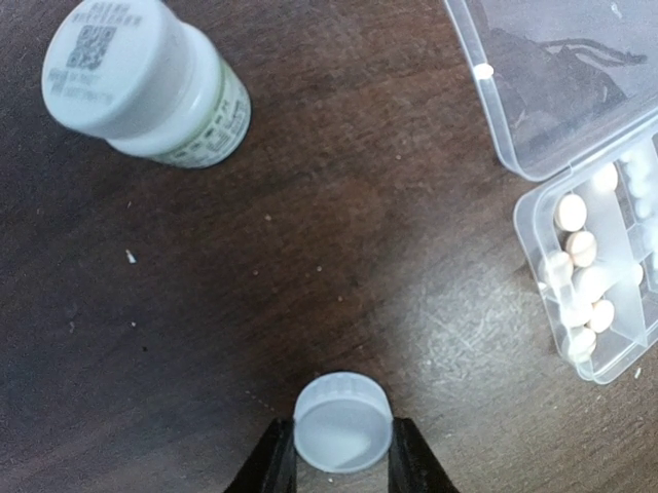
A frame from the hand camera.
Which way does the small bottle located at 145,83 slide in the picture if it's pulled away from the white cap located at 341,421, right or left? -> left
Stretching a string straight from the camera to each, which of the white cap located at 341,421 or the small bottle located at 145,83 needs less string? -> the small bottle
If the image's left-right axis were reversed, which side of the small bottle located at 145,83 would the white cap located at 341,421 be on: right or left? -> left
